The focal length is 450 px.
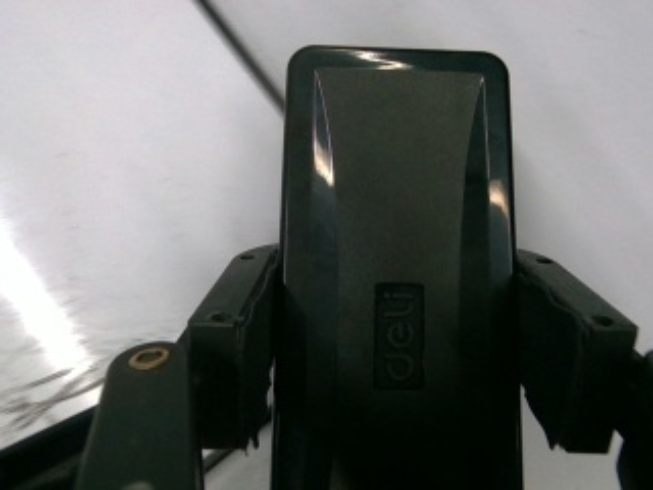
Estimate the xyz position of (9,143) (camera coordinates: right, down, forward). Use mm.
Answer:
(-83, -26, 118)

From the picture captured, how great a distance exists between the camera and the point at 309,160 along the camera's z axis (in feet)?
0.274

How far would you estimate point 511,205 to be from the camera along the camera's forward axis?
8.1 cm

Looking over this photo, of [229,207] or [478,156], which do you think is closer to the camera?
[478,156]

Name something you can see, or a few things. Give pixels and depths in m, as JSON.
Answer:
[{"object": "black eraser", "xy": [396, 233], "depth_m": 0.079}]

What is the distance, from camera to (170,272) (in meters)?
0.117

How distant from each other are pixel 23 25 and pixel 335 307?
11.9cm

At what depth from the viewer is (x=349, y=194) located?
0.081 m

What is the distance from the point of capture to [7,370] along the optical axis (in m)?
0.110

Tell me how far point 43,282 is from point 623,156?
0.571 feet

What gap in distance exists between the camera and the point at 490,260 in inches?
3.09

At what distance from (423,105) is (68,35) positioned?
0.338ft

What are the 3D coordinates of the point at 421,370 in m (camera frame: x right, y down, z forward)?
(0.016, 0.021, 0.074)

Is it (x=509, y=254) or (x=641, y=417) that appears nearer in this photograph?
(x=641, y=417)

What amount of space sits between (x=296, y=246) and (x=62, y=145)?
0.261ft

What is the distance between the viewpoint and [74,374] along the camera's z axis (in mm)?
111

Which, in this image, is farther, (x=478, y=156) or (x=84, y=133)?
(x=84, y=133)

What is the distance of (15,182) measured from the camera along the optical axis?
0.117m
